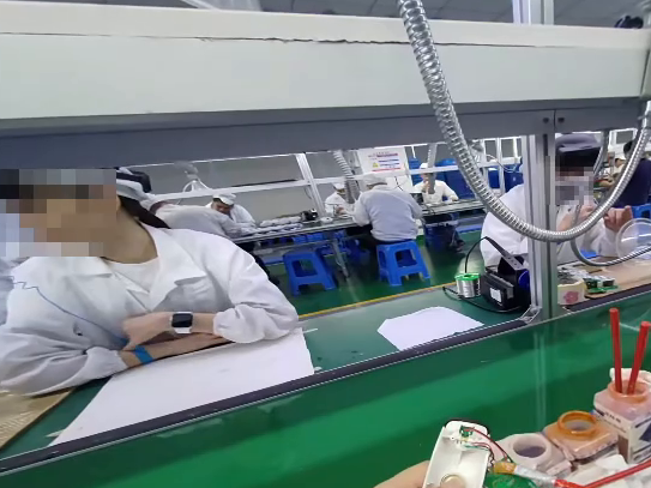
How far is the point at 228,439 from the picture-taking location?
0.537 metres

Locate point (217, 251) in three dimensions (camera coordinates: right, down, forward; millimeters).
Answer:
(-225, 33, 979)

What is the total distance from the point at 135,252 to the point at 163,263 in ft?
0.165

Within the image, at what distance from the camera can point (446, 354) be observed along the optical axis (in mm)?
597

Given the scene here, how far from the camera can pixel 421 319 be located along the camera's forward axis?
82.0cm

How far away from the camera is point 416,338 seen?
72.2 cm

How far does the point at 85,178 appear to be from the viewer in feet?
2.924

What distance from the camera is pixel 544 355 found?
707mm

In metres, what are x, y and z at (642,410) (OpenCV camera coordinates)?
(0.276, 0.192, 0.236)

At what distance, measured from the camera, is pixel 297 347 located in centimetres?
83.0

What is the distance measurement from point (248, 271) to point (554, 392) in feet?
2.763

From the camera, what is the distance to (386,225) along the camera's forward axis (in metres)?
3.714

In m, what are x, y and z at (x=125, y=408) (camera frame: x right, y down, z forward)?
(-0.330, 0.370, 0.709)

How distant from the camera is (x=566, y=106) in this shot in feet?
1.827
